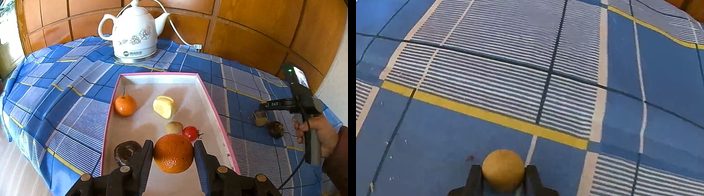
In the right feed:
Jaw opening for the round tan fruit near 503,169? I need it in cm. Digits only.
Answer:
2.5
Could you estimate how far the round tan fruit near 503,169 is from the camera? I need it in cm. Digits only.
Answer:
11.2
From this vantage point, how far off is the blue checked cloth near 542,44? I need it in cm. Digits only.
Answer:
17.1
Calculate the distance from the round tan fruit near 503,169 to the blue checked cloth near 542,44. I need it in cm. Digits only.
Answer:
11.0
